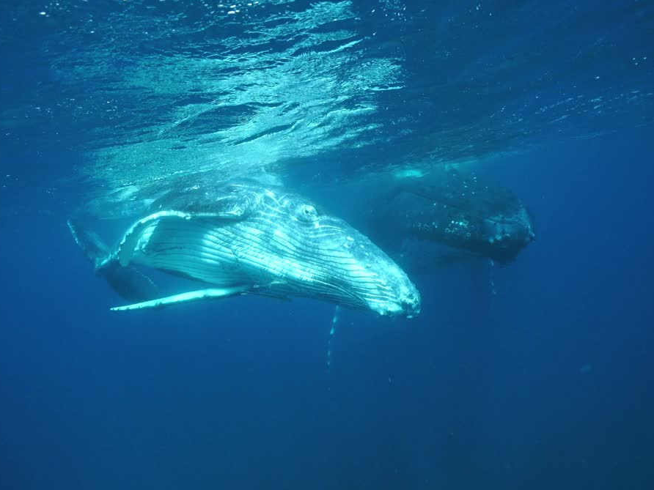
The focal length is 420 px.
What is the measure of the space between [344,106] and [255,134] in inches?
117

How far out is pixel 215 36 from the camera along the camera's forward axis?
6.66 m

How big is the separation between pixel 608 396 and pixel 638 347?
15011mm

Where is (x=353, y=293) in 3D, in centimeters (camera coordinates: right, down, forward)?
(27, 52, 459)

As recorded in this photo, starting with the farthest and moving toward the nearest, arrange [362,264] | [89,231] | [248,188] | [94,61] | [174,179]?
1. [174,179]
2. [89,231]
3. [94,61]
4. [248,188]
5. [362,264]

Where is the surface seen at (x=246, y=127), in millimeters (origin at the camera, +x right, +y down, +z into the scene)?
(-2349, -3400, 12237)

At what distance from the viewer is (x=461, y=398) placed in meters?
25.3

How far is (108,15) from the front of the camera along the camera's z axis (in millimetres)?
5615

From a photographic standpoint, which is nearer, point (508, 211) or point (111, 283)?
point (111, 283)

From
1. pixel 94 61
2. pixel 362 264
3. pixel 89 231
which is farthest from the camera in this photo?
pixel 89 231

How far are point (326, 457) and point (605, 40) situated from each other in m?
22.5

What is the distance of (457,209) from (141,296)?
694 cm

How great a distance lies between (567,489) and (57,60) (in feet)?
79.8

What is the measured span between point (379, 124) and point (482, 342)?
15711 mm

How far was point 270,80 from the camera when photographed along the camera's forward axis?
8.94m

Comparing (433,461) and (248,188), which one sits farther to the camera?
(433,461)

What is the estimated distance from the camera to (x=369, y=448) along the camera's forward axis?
2295 centimetres

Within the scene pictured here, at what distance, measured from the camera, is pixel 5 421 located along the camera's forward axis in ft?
172

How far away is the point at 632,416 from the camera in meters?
25.2

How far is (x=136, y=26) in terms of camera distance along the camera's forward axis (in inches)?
237

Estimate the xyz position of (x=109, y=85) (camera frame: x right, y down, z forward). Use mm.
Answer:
(-4236, -3107, 8085)

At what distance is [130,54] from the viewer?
6.95 meters

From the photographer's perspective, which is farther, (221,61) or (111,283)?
(221,61)
